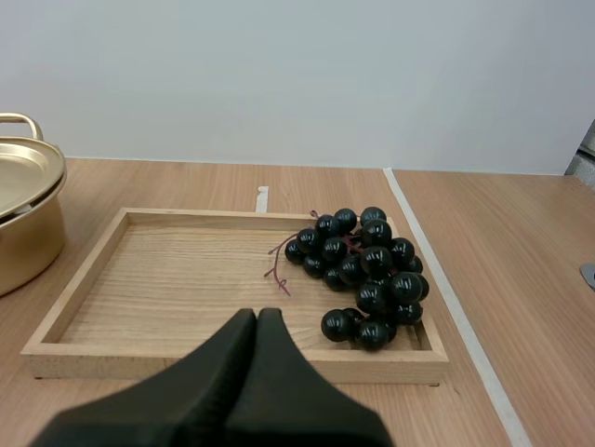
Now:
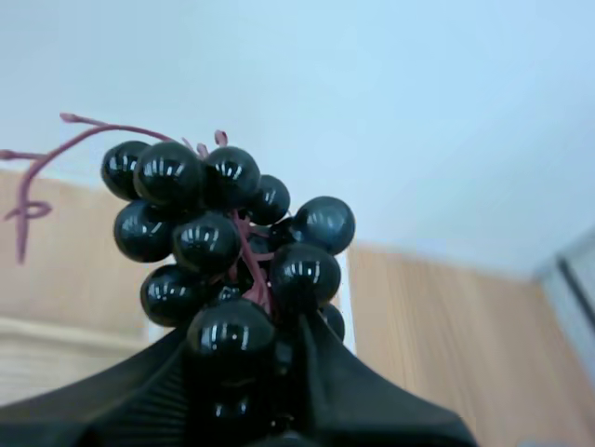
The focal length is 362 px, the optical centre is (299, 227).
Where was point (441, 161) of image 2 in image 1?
[436, 71]
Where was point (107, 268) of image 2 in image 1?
[209, 195]
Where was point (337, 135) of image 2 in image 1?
[356, 67]
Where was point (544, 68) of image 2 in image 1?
out of view
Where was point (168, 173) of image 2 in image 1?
moved
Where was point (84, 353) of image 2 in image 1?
[208, 227]
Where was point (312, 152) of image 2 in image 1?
[341, 85]
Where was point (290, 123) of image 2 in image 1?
[321, 64]
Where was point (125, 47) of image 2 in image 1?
[209, 33]
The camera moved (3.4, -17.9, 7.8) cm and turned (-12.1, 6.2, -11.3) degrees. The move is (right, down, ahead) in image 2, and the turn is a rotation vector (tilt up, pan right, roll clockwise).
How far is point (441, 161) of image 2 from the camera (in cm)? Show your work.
In image 1: (436, 71)
Lens distortion: small
Without the rotation = (436, 71) rotated by (12.1, -6.2, 11.3) degrees = (443, 9)
Parallax in y = 9 - 161 = -152 px
Pixels from centre = 9 - 227 = -218 px
Depth = (focal length * move down - pixels from centre * move ahead) / parallax = (362 * (-17.9) - (-218) * 7.8) / (-152) = (-6479.8 - (-1700.4)) / (-152) = -4779.4 / (-152) = 31.4 cm
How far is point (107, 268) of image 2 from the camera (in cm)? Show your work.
In image 1: (209, 195)
Lens distortion: small
Without the rotation = (209, 195) rotated by (12.1, -6.2, 11.3) degrees = (177, 90)
Parallax in y = 90 - 268 = -178 px
Pixels from centre = 90 - 227 = -137 px
Depth = (focal length * move down - pixels from centre * move ahead) / parallax = (362 * (-17.9) - (-137) * 7.8) / (-178) = (-6479.8 - (-1068.6)) / (-178) = -5411.2 / (-178) = 30.4 cm
